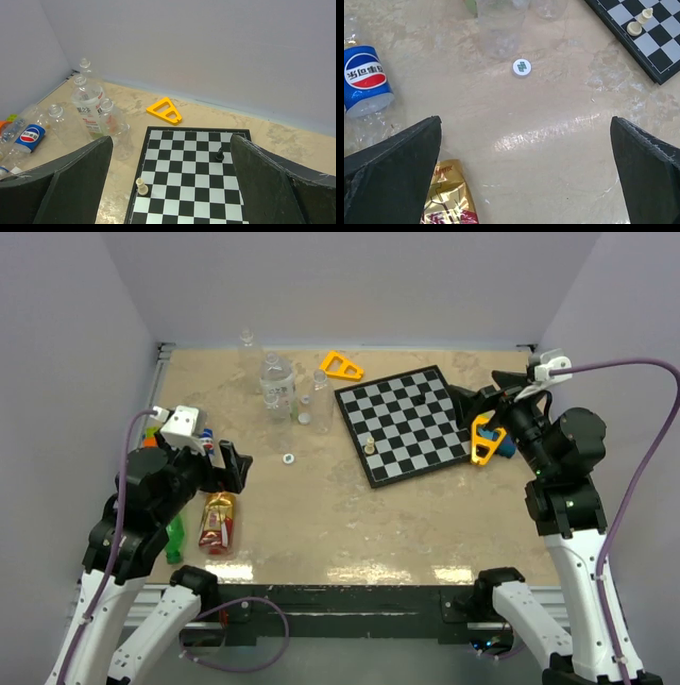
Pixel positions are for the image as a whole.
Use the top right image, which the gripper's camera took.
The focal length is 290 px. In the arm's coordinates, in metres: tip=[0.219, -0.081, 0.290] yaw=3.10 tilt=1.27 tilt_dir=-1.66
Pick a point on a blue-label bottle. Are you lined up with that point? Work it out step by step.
Blue-label bottle: pixel (359, 80)
Spot straight below the gripper: (503, 174)
Error right in the image ≈ -0.188 m
Error up in the image ≈ 0.104 m
Image right, in the arm's axes = (cos(yaw), sin(yaw)) = (cos(3.10), sin(3.10)) = (-0.999, 0.042)
Image up, in the arm's axes = (-sin(yaw), cos(yaw)) = (-0.042, -0.999)
Move = error right × image right + error up × image up = -0.188 × (-0.999, 0.042) + 0.104 × (-0.042, -0.999) = (0.183, -0.112) m
Target = tip + move = (0.219, -0.081) + (0.183, -0.112) = (0.402, -0.193) m
Distance to move = √(0.183² + (-0.112)²) = 0.215 m
Lined up (within 0.02 m)? 0.215 ≥ 0.02, so no
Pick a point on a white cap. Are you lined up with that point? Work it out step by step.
White cap: pixel (522, 67)
Spot straight below the gripper: (503, 174)
Error right in the image ≈ 0.022 m
Error up in the image ≈ 0.158 m
Image right, in the arm's axes = (cos(yaw), sin(yaw)) = (cos(3.10), sin(3.10)) = (-0.999, 0.042)
Image up, in the arm's axes = (-sin(yaw), cos(yaw)) = (-0.042, -0.999)
Move = error right × image right + error up × image up = 0.022 × (-0.999, 0.042) + 0.158 × (-0.042, -0.999) = (-0.029, -0.157) m
Target = tip + move = (0.219, -0.081) + (-0.029, -0.157) = (0.190, -0.238) m
Distance to move = √((-0.029)² + (-0.157)²) = 0.160 m
Lined up (within 0.02 m)? 0.160 ≥ 0.02, so no
